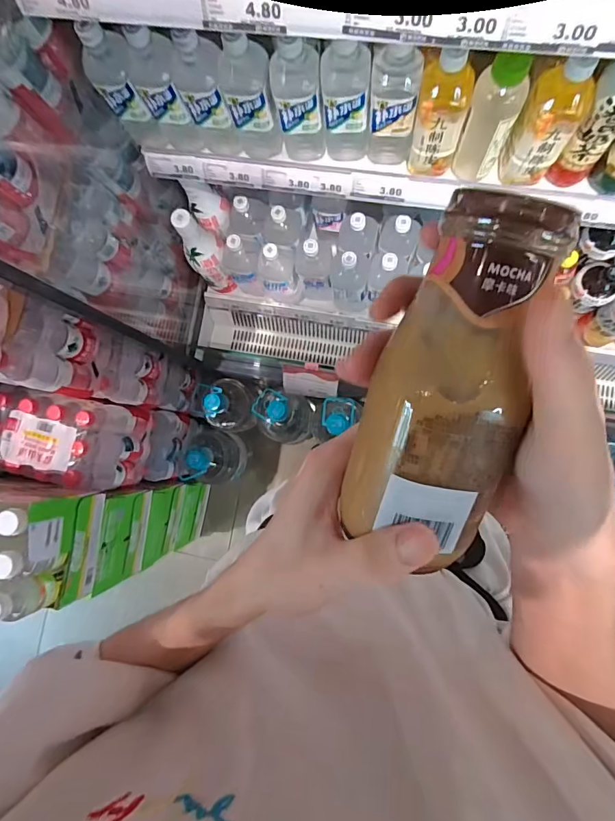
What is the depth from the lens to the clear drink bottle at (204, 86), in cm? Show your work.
Edges: (190, 29), (214, 153)
Actual size across the view ≈ 18.5 cm
Size in the image = √((214 − 190)² + (153 − 29)²) = 126 px
Focal length ≈ 430 px
Depth = focal length × actual size ÷ size in the image = 430 × 18.5 ÷ 126 = 63.1 cm
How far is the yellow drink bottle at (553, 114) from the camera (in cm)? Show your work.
Edges: (581, 57), (516, 185)
Actual size across the view ≈ 19.0 cm
Size in the image = √((581 − 516)² + (185 − 57)²) = 144 px
Depth = focal length × actual size ÷ size in the image = 430 × 19.0 ÷ 144 = 56.7 cm
